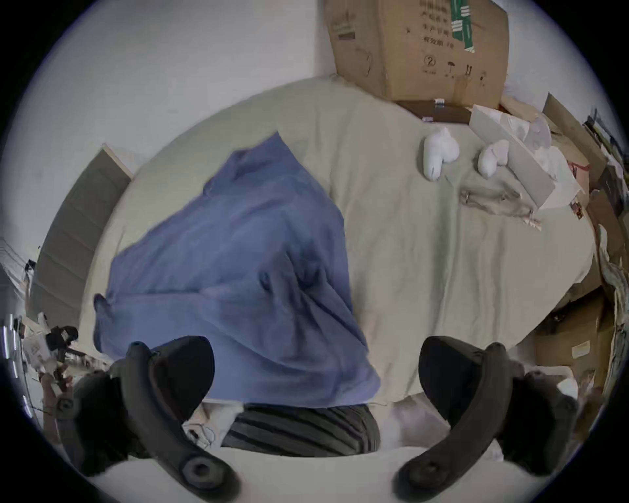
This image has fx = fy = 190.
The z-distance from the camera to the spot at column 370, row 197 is 24 centimetres.
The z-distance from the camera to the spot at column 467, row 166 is 23 centimetres.
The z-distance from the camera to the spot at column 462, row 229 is 19 centimetres.
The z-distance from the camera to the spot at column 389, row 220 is 22 centimetres.
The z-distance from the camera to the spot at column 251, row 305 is 21 centimetres.
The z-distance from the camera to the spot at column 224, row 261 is 24 centimetres.
